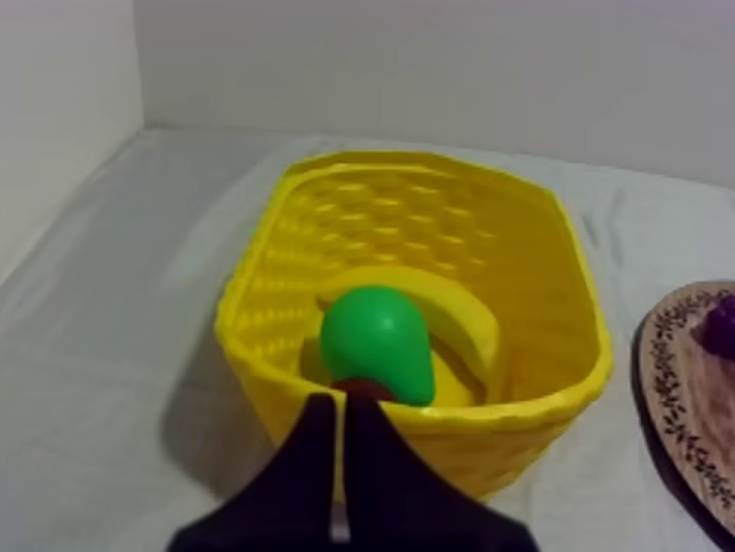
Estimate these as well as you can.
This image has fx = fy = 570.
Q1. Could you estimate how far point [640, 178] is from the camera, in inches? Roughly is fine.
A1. That's 24 in.

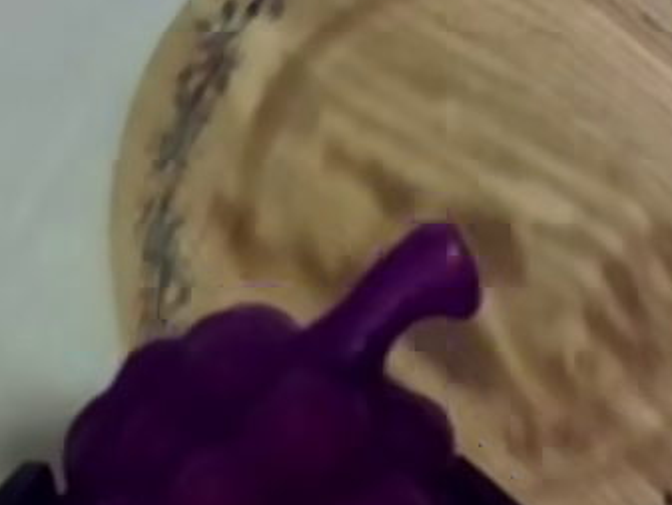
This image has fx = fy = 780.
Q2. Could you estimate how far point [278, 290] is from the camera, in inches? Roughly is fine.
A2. That's 12 in.

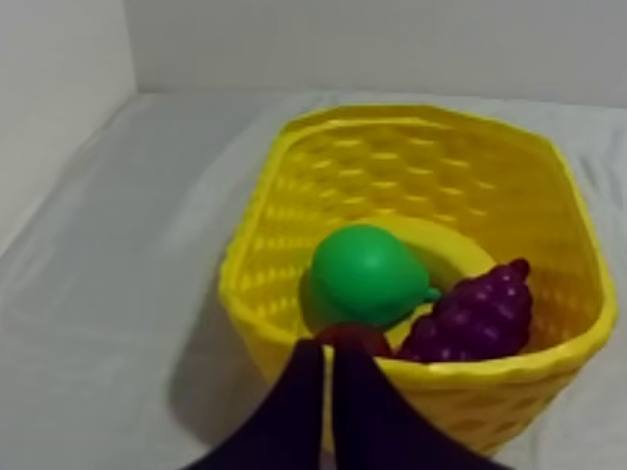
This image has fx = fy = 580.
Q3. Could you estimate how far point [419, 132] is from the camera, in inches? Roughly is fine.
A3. That's 16 in.

